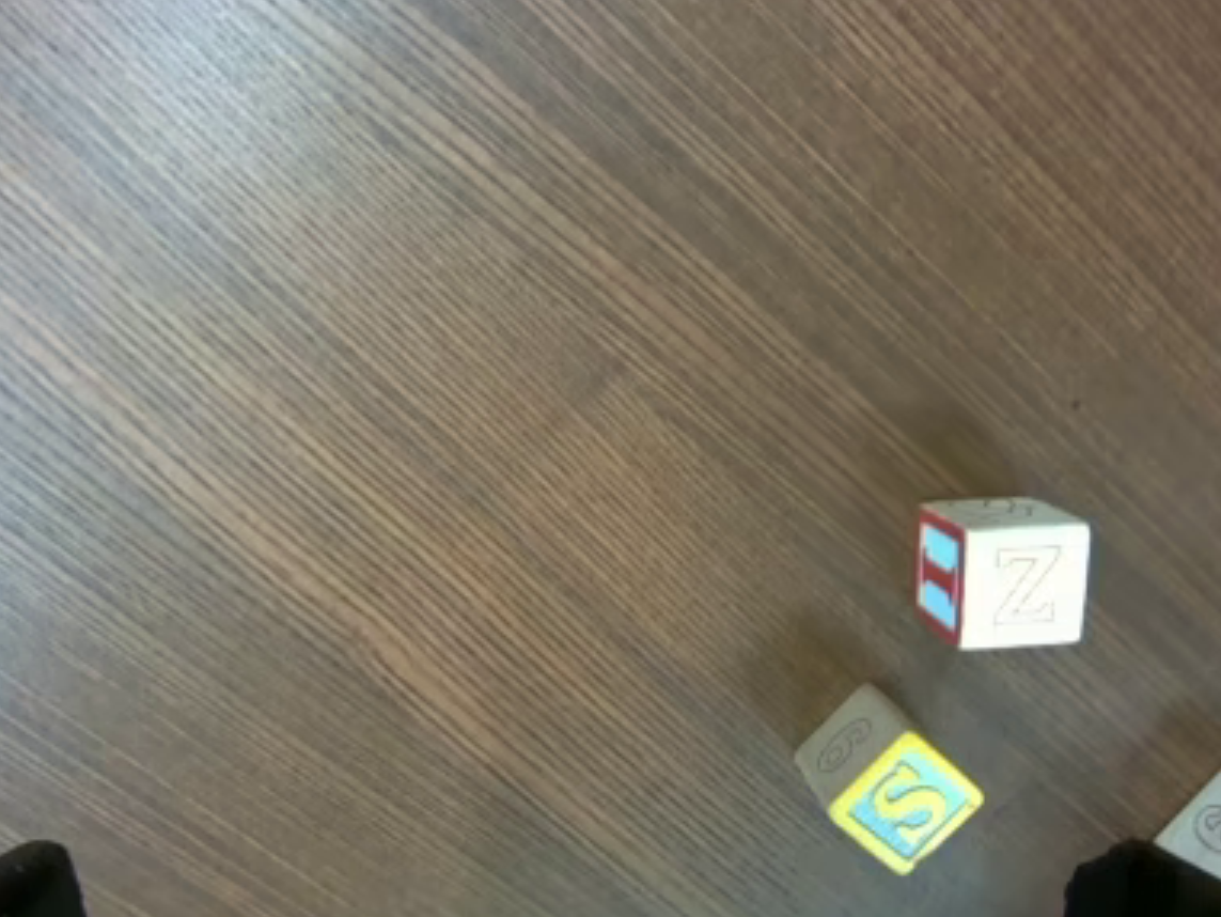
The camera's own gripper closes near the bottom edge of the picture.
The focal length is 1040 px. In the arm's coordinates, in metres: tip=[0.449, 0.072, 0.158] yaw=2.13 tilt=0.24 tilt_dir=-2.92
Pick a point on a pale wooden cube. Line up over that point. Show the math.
Pale wooden cube: at (1001, 572)
Where the gripper would land: (540, 514)
Gap right in the image ≈ 0.108 m
Gap up in the image ≈ -0.009 m
Image right, in the arm's axes = (cos(yaw), sin(yaw)) = (cos(2.13), sin(2.13)) = (-0.531, 0.848)
Image up, in the arm's axes = (-sin(yaw), cos(yaw)) = (-0.848, -0.531)
Move = gap right × image right + gap up × image up = 0.108 × (-0.531, 0.848) + (-0.009) × (-0.848, -0.531) = (-0.050, 0.096) m
New position = tip + move = (0.449, 0.072) + (-0.050, 0.096) = (0.399, 0.168) m
Distance to move = √((-0.050)² + 0.096²) = 0.108 m
Already lined up (within 0.02 m)? 0.108 ≥ 0.02, so no
